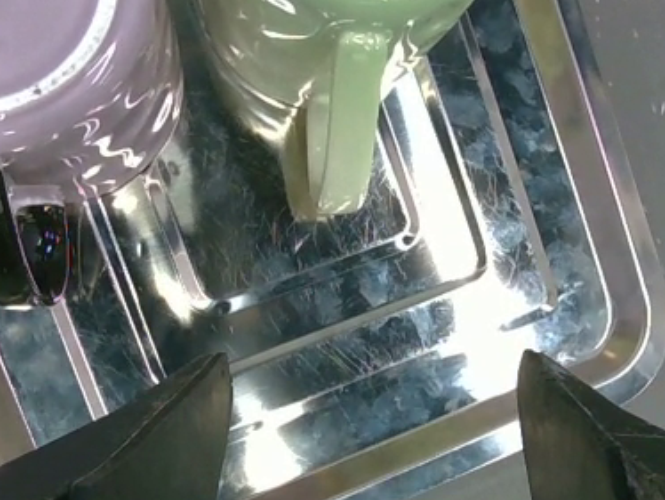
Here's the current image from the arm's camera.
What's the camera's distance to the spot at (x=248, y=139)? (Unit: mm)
Roughly 253 mm
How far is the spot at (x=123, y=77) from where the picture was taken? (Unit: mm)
Roughly 168 mm
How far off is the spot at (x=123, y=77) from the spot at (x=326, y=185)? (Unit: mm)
Roughly 68 mm
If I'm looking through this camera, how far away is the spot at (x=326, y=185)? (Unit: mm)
Roughly 213 mm
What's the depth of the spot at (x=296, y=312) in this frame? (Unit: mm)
Roughly 253 mm
